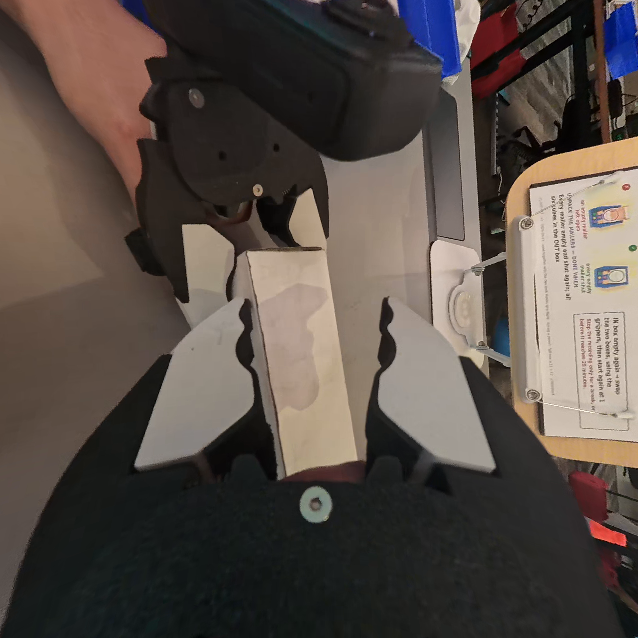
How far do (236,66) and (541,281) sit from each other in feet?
1.162

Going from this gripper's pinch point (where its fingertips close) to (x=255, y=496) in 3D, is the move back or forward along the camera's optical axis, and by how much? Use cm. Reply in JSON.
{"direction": "back", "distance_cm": 9.3}

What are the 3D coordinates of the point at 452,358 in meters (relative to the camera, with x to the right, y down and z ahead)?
(0.044, 0.013, 0.088)

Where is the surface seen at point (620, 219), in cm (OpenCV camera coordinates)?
(31.2, -10.3, 27.6)

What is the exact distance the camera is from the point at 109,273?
0.611 feet

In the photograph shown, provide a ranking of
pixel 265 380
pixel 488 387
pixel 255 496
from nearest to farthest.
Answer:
pixel 255 496 < pixel 488 387 < pixel 265 380

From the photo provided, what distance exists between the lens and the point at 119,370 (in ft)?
0.617

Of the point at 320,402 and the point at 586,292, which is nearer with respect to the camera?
the point at 320,402

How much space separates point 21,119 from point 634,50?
8.913 feet

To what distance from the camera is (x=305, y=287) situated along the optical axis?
15.5 centimetres

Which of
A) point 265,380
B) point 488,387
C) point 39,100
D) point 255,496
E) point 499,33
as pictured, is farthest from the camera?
point 499,33

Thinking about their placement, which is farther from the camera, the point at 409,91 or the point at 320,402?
the point at 320,402

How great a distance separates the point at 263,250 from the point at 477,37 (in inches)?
104.15

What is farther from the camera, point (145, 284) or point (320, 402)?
point (145, 284)

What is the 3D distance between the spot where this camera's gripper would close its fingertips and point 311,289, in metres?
0.016

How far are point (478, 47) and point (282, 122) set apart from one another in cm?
266.7

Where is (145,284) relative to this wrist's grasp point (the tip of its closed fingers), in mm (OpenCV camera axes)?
(-128, -16, 56)

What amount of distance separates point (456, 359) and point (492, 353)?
0.403m

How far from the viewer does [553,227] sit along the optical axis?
29.7 centimetres

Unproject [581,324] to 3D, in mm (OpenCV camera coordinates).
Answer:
(284, 6, 290)

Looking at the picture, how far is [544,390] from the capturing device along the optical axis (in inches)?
11.94

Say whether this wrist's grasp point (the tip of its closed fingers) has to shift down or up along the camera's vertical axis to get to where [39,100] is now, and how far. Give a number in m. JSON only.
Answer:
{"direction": "up", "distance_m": 0.127}

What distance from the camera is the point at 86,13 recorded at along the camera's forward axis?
0.120 meters

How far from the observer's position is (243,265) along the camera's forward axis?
0.142m

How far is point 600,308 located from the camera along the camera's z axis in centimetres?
28.3

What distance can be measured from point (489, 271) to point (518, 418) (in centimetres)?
234.6

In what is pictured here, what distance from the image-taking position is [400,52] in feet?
0.207
